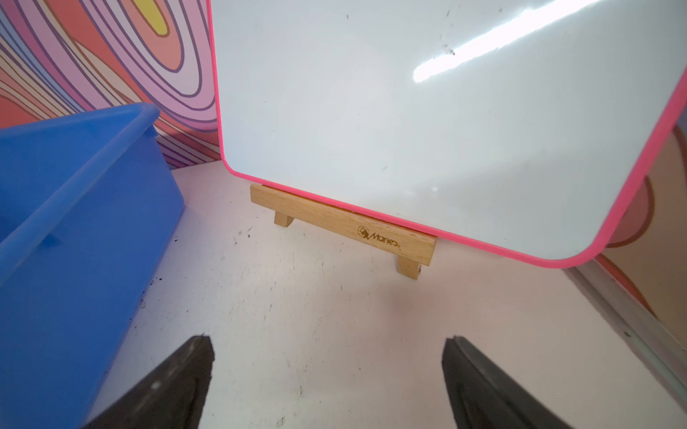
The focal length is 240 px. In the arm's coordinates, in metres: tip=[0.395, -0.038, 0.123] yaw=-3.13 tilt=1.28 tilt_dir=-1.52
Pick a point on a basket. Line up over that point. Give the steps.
Basket: pixel (73, 185)
Going straight down, the gripper lands at: (351, 412)
Error right in the picture ≈ -0.201 m
Error up in the picture ≈ 0.112 m
Picture right, in the arm's axes = (cos(yaw), sin(yaw)) = (cos(-3.13), sin(-3.13)) = (-1.000, -0.012)
Picture up, in the arm's axes = (-sin(yaw), cos(yaw)) = (0.012, -1.000)
Move = error right × picture right + error up × picture up = -0.201 × (-1.000, -0.012) + 0.112 × (0.012, -1.000) = (0.202, -0.110) m
Target = tip + move = (0.395, -0.038) + (0.202, -0.110) = (0.597, -0.148) m
Distance to move = √(0.202² + (-0.110)²) = 0.230 m
Already lined up (within 0.02 m)? 0.230 ≥ 0.02, so no
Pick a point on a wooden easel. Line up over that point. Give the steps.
Wooden easel: pixel (346, 226)
Going straight down, the gripper lands at: (351, 412)
Error right in the picture ≈ 0.004 m
Error up in the picture ≈ 0.117 m
Picture right, in the arm's axes = (cos(yaw), sin(yaw)) = (cos(-3.13), sin(-3.13)) = (-1.000, -0.012)
Picture up, in the arm's axes = (-sin(yaw), cos(yaw)) = (0.012, -1.000)
Move = error right × picture right + error up × picture up = 0.004 × (-1.000, -0.012) + 0.117 × (0.012, -1.000) = (-0.003, -0.117) m
Target = tip + move = (0.395, -0.038) + (-0.003, -0.117) = (0.392, -0.155) m
Distance to move = √((-0.003)² + (-0.117)²) = 0.117 m
Already lined up (within 0.02 m)? 0.117 ≥ 0.02, so no
